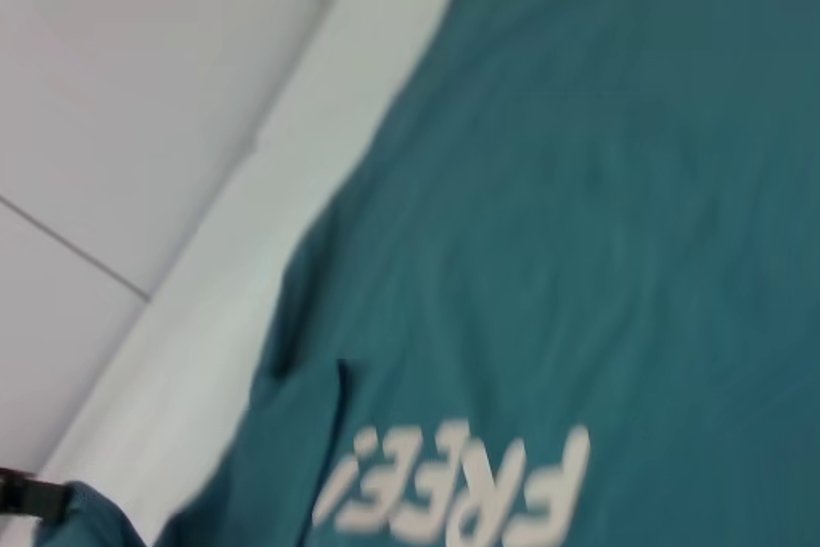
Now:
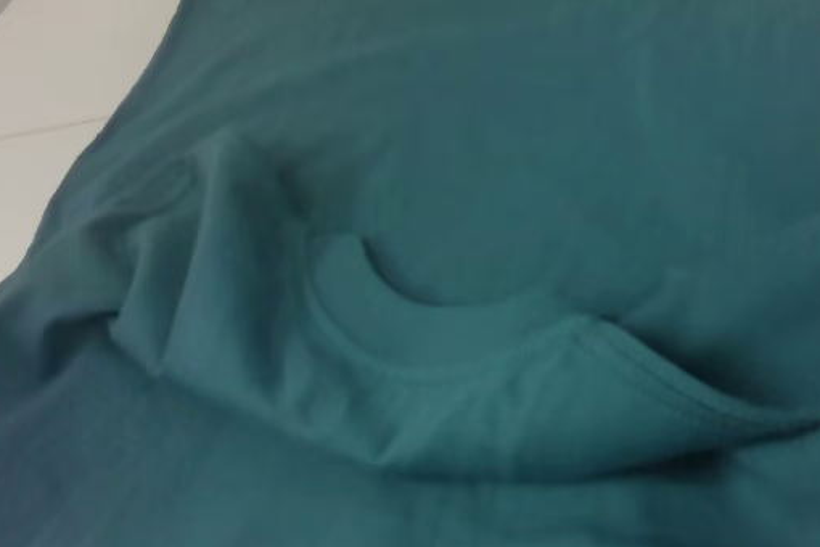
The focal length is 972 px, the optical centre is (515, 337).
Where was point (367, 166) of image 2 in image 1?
[608, 43]
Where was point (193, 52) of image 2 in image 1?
[470, 14]
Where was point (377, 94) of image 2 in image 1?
out of view
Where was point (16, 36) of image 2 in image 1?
[332, 50]
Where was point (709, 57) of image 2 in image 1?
out of view
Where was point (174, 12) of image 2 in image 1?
out of view
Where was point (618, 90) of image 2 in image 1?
out of view
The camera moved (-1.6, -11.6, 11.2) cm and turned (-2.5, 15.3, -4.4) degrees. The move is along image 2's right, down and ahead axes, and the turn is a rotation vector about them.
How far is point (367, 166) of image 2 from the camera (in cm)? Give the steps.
Match in image 1: (608, 43)
Lens distortion: small
Without the rotation = (608, 43) rotated by (2.5, -15.3, 4.4) degrees = (371, -8)
Disparity in y = -8 - 166 = -174 px
Pixels from centre = -8 - 337 = -345 px
Depth = (focal length * move down - pixels from centre * move ahead) / disparity = (972 * (-11.6) - (-345) * 11.2) / (-174) = (-11275.2 - (-3864)) / (-174) = -7411.2 / (-174) = 42.6 cm
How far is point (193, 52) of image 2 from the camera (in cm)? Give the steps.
Match in image 1: (470, 14)
Lens distortion: small
Without the rotation = (470, 14) rotated by (2.5, -15.3, 4.4) degrees = (226, -64)
Disparity in y = -64 - 52 = -116 px
Pixels from centre = -64 - 337 = -401 px
Depth = (focal length * move down - pixels from centre * move ahead) / disparity = (972 * (-11.6) - (-401) * 11.2) / (-116) = (-11275.2 - (-4491.2)) / (-116) = -6784 / (-116) = 58.5 cm
